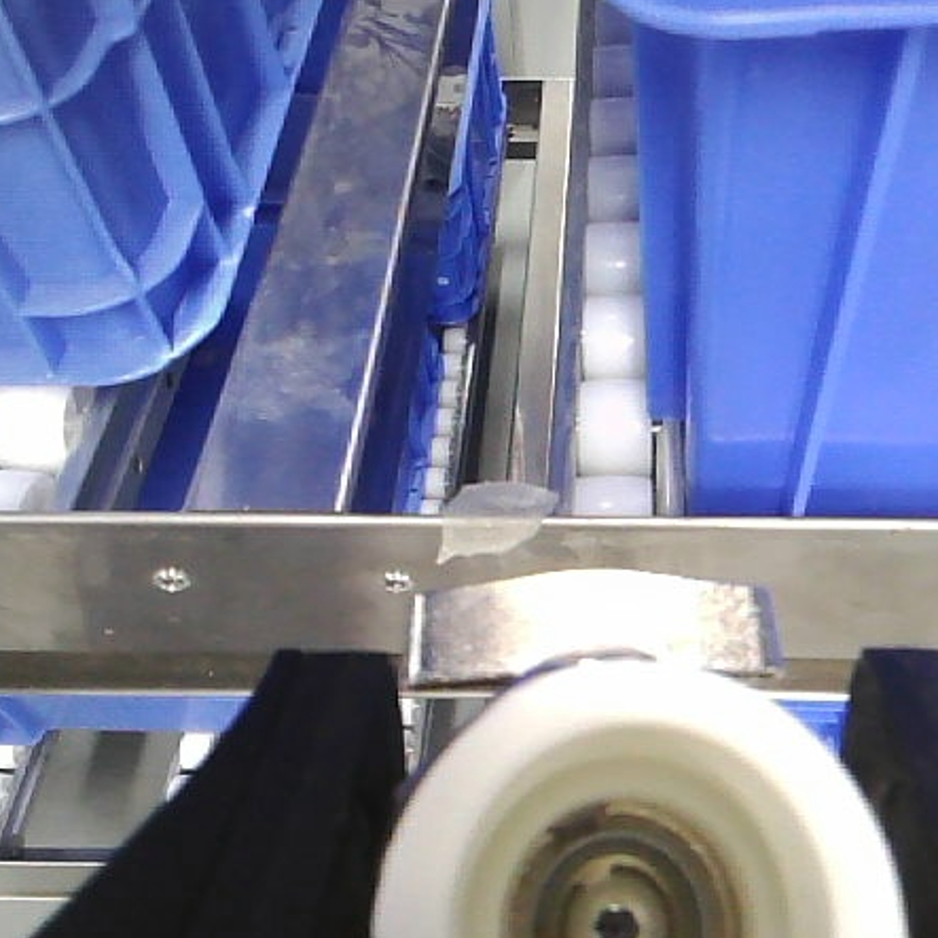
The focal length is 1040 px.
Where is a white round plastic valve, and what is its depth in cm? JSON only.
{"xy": [610, 759], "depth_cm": 9.0}
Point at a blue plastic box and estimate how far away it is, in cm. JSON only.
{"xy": [117, 98], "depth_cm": 25.1}
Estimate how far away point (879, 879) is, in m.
0.080
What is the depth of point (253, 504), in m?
0.252
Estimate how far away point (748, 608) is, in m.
0.124
